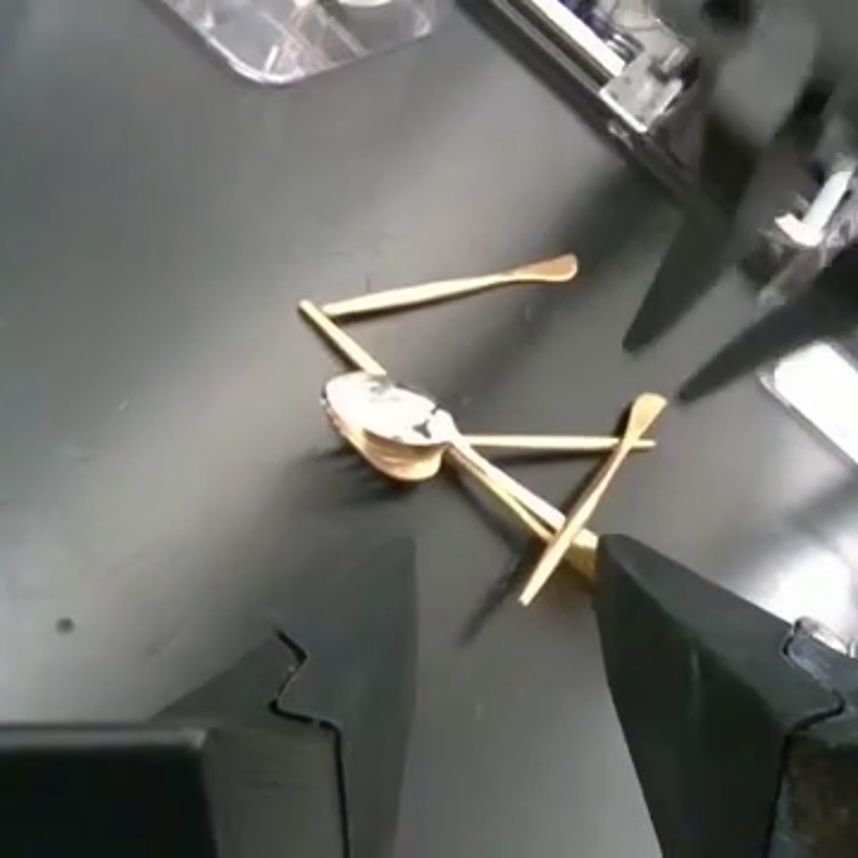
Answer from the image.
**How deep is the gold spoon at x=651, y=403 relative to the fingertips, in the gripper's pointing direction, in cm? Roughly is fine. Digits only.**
33

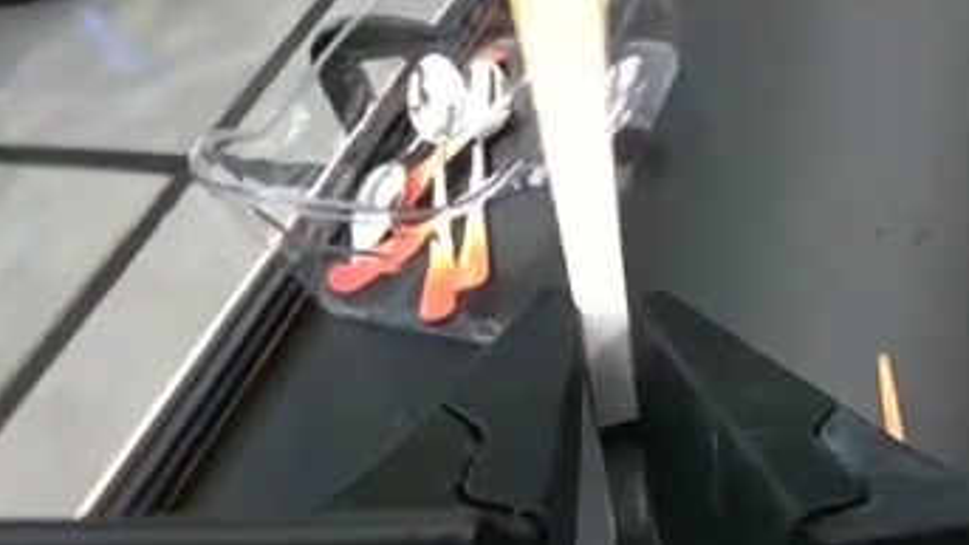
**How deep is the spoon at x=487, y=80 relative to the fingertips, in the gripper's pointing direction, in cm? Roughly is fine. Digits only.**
43

